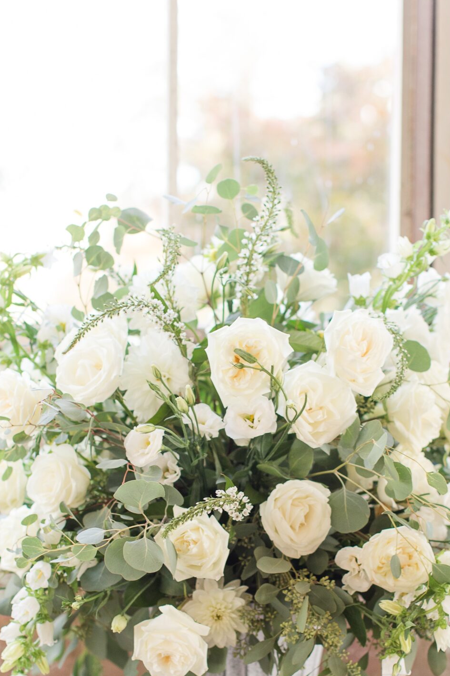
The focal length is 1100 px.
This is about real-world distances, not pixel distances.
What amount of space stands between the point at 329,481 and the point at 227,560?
16 cm

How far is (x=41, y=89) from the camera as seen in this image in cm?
218

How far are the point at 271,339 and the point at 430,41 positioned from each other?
116 cm

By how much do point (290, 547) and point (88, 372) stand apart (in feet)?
0.98

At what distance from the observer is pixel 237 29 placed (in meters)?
2.30

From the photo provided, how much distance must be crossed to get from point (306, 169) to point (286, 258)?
2.11 meters

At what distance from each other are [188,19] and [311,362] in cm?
115

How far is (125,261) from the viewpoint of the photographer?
8.53 feet

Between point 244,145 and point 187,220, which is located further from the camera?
point 244,145

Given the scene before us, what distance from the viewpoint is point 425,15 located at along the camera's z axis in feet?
7.06

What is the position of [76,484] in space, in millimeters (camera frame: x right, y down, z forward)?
(-171, 168, 1260)

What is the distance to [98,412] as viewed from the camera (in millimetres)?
1353

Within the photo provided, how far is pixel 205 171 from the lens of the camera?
11.4ft

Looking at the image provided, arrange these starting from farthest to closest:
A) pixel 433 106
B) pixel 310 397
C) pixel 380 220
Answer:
pixel 380 220
pixel 433 106
pixel 310 397

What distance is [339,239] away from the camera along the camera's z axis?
357cm

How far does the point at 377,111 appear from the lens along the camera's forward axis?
8.26 feet

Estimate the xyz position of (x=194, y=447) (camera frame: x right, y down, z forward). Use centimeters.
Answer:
(-4, 13, 129)

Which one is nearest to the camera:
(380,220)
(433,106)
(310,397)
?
(310,397)

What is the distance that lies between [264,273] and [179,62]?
855mm

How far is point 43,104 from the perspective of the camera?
218 centimetres

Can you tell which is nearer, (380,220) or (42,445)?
(42,445)

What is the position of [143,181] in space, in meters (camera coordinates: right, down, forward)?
(-0.16, -0.31, 2.20)

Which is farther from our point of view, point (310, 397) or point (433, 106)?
point (433, 106)
